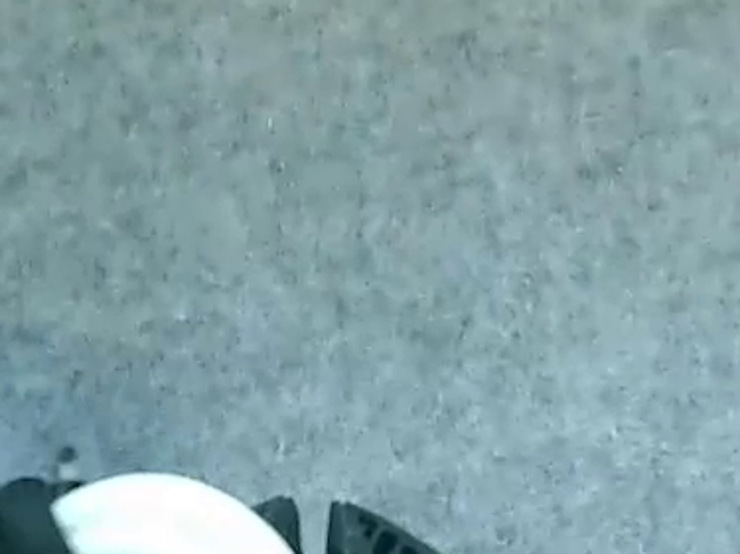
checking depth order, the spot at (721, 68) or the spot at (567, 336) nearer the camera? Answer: the spot at (567, 336)
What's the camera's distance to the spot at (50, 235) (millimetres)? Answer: 216 millimeters
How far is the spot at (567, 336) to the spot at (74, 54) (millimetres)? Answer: 145 millimeters
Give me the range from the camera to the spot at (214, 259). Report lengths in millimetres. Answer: 214 millimeters
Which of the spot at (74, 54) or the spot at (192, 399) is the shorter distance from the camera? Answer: the spot at (192, 399)
